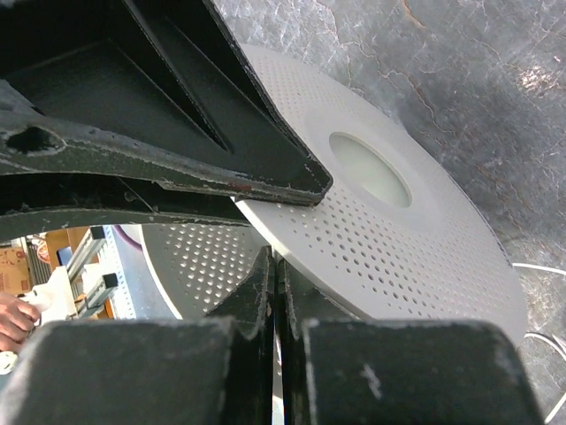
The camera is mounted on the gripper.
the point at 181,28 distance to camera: 4.1in.
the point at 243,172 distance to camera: 3.8in.
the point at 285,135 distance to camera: 4.3in.
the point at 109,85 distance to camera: 3.4in.
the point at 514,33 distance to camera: 8.4in.
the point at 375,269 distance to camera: 4.6in.
